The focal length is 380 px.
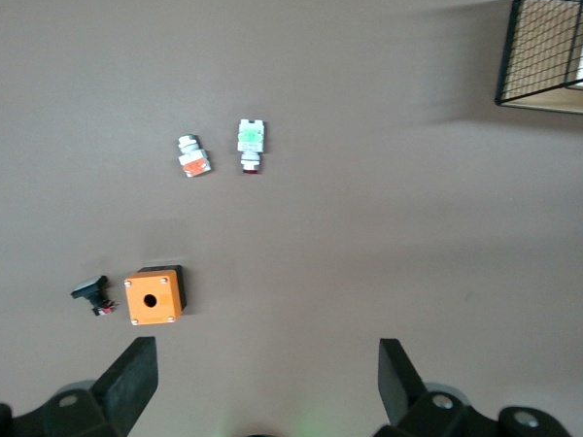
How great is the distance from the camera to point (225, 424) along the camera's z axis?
2.268 ft

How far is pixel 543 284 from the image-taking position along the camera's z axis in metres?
0.636

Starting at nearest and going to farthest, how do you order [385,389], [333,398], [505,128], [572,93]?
1. [385,389]
2. [572,93]
3. [505,128]
4. [333,398]

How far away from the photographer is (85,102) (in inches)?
23.64

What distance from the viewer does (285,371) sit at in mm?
671

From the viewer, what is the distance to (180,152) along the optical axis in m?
0.612

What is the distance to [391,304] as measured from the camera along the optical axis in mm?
647

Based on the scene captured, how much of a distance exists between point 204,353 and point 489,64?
2.209ft

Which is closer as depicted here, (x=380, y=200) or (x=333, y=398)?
(x=380, y=200)

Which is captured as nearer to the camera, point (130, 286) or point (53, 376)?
point (130, 286)

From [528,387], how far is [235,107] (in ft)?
2.317

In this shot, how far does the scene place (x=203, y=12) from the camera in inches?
22.67

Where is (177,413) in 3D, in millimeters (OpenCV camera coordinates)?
(-210, 359, 689)

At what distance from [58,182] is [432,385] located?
28.99 inches

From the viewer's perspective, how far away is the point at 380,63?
1.916ft

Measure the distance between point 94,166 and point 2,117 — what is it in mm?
166

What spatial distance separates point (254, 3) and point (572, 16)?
0.428 meters

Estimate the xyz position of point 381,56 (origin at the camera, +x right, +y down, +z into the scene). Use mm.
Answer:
(140, -251, 582)

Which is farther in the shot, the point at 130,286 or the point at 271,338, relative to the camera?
the point at 271,338

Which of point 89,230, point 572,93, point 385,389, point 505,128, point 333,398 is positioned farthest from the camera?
point 333,398

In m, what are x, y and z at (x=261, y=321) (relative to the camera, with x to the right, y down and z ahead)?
(-0.052, 0.180, 0.656)

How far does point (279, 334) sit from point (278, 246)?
15.9 cm

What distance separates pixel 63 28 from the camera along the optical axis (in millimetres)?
583
